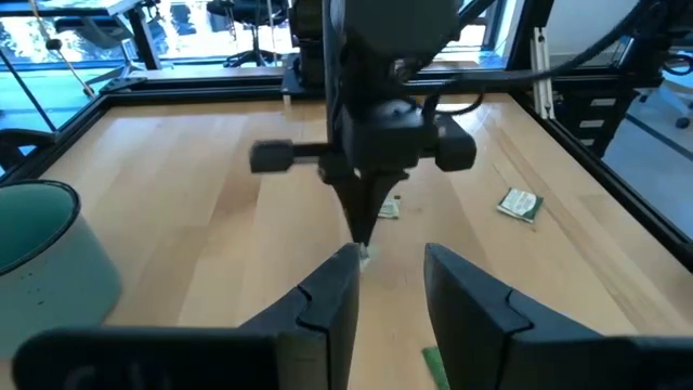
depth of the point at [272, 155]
Depth: 25.8 centimetres.
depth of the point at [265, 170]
Depth: 26.1 centimetres.
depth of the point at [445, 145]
Depth: 28.3 centimetres.
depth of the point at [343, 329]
Depth: 7.9 centimetres.
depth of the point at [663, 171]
Depth: 170.4 centimetres.
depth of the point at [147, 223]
Depth: 38.1 centimetres.
